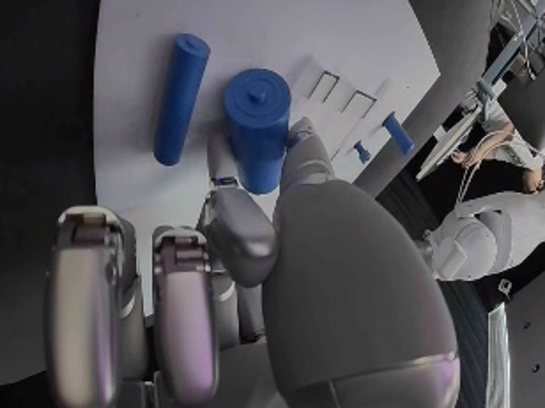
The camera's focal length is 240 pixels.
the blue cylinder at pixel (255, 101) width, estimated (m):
0.03
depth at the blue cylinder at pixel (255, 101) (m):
0.11
